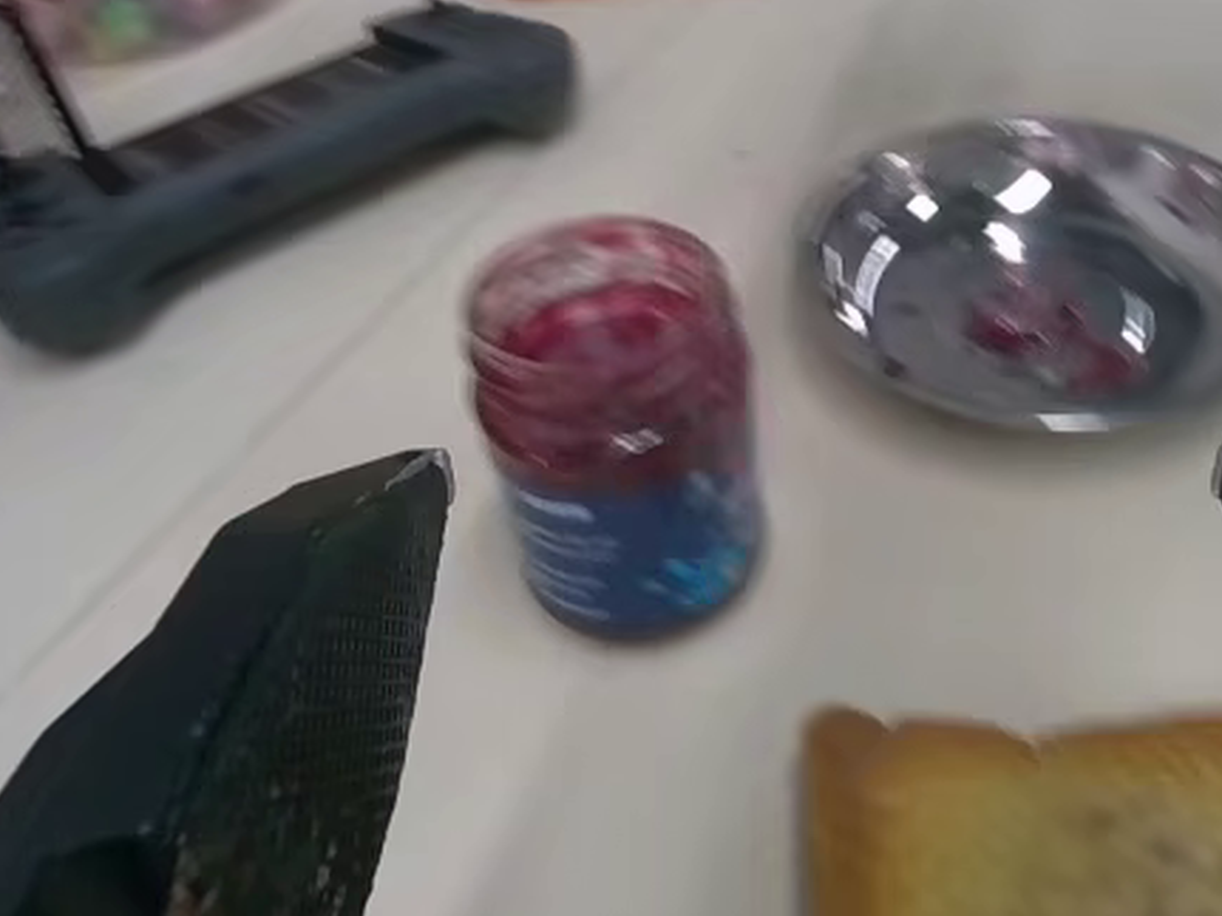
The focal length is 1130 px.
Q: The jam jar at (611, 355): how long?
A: 3.6in
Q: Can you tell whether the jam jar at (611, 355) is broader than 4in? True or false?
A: false
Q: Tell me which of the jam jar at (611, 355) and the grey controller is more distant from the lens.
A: the grey controller
